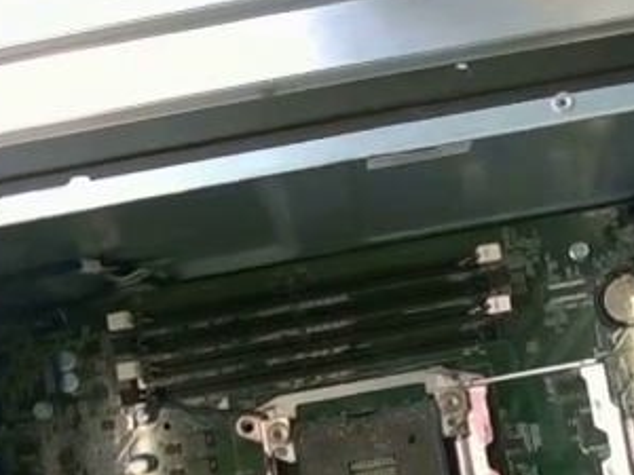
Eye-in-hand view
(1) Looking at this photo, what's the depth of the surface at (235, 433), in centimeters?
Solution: 33.4
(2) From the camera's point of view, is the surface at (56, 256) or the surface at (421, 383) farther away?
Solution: surface at (421, 383)
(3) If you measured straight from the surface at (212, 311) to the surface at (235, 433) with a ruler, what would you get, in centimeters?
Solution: 5.1
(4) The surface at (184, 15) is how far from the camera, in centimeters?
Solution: 35.0
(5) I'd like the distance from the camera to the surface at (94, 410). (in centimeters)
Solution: 33.8
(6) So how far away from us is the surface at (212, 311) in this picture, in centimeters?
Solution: 34.4
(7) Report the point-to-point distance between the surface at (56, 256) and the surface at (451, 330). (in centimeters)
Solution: 15.4
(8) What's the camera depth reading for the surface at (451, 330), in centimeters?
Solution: 33.7
